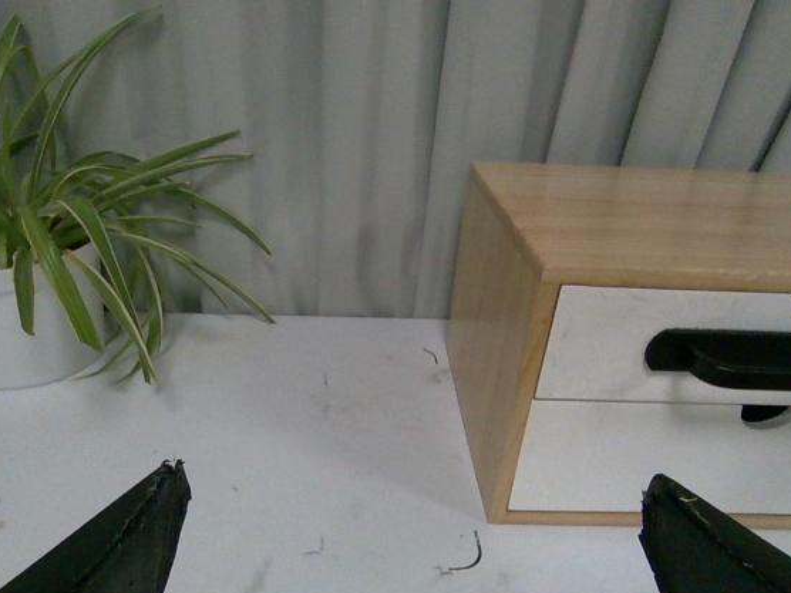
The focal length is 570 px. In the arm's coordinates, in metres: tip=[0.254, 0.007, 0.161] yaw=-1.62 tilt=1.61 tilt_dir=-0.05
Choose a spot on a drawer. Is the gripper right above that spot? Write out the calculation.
Drawer: pixel (613, 349)
Where the gripper would land: below the image
Gap right in the image ≈ 0.152 m
Gap up in the image ≈ 0.223 m
Image right, in the arm's axes = (cos(yaw), sin(yaw)) = (cos(-1.62), sin(-1.62)) = (-0.049, -0.999)
Image up, in the arm's axes = (-sin(yaw), cos(yaw)) = (0.999, -0.049)
Move = gap right × image right + gap up × image up = 0.152 × (-0.049, -0.999) + 0.223 × (0.999, -0.049) = (0.215, -0.163) m
New position = tip + move = (0.254, 0.007) + (0.215, -0.163) = (0.469, -0.156) m
Length of the move = √(0.215² + (-0.163)²) = 0.270 m
Lined up (within 0.02 m)? 0.270 ≥ 0.02, so no
